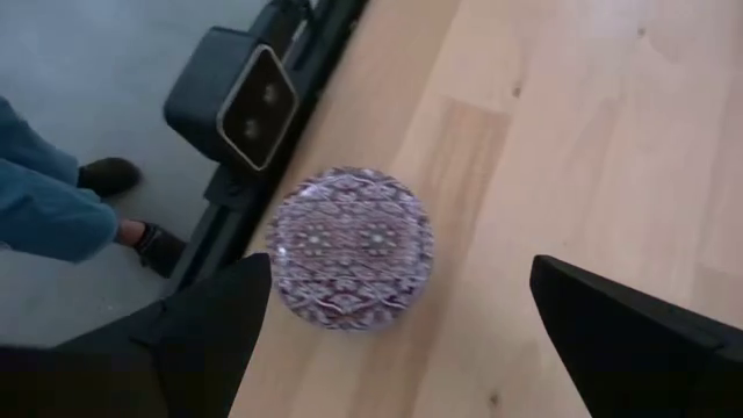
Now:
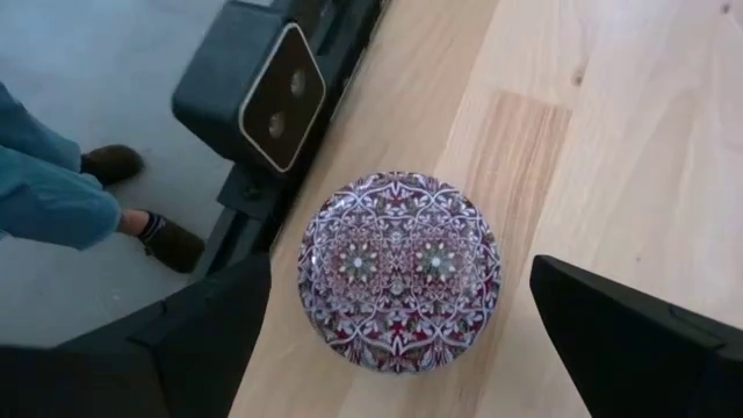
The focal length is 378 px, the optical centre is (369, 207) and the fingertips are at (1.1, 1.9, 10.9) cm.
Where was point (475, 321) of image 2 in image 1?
[410, 286]
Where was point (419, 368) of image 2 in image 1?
[364, 326]
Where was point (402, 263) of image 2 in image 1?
[351, 240]
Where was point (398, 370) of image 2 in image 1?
[346, 328]
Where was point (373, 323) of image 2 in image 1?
[325, 288]
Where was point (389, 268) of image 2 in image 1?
[340, 244]
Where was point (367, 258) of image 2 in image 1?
[322, 236]
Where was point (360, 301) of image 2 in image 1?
[315, 271]
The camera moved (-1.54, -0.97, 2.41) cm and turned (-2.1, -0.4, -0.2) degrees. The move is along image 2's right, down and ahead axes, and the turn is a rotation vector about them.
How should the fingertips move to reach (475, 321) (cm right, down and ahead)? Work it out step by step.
Same point in image 1: (410, 286)
Lens distortion: small
Without the rotation = (410, 286) rotated by (2.1, 0.4, 0.2) degrees = (412, 272)
Disparity in x = 412 - 475 = -63 px
Pixels from centre = 412 - 369 = 43 px
Depth = (focal length × move right - pixels from centre × move ahead) / disparity = (378 × (-1.54) - 43 × 2.41) / (-63) = (-582.12 - 103.63) / (-63) = -685.75 / (-63) = 10.9 cm
Right of the camera = (x - centre x) × depth / focal length = (475 - 369) × 10.9 / 378 = 3.1 cm
Down from the camera = (y - centre y) × depth / focal length = (321 - 207) × 10.9 / 378 = 3.3 cm
Offset = (right, down, depth) - fingertips = (3.1, 3.3, 10.9) - (1.1, 1.9, 10.9) = (2.0, 1.4, 0.0) cm
Would closing now pinch that exact spot? maybe
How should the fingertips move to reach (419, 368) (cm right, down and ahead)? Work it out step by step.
Same point in image 1: (364, 326)
Lens distortion: small
Without the rotation = (364, 326) rotated by (2.1, 0.4, 0.2) degrees = (366, 311)
Disparity in y = 311 - 368 = -57 px
Pixels from centre = 311 - 207 = 104 px
Depth = (focal length × move down - pixels from centre × move ahead) / disparity = (378 × (-0.97) - 104 × 2.41) / (-57) = (-366.66 - 250.64) / (-57) = -617.3 / (-57) = 10.8 cm
Right of the camera = (x - centre x) × depth / focal length = (419 - 369) × 10.8 / 378 = 1.4 cm
Down from the camera = (y - centre y) × depth / focal length = (368 - 207) × 10.8 / 378 = 4.6 cm
Offset = (right, down, depth) - fingertips = (1.4, 4.6, 10.8) - (1.1, 1.9, 10.9) = (0.3, 2.7, -0.1) cm
Would closing now pinch that exact spot? no
